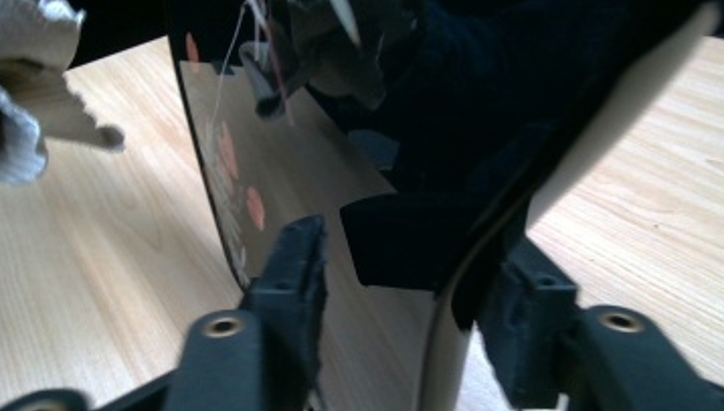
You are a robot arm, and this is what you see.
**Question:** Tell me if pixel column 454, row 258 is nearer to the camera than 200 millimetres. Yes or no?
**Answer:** Yes

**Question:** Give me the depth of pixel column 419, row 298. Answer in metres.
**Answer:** 0.084 metres

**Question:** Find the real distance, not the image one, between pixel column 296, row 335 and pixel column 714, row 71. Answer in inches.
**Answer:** 16.8 inches

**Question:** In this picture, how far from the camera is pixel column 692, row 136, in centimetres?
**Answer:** 29.6 centimetres

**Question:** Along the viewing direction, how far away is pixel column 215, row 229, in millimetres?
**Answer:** 265 millimetres

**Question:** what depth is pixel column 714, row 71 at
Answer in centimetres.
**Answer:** 35.5 centimetres

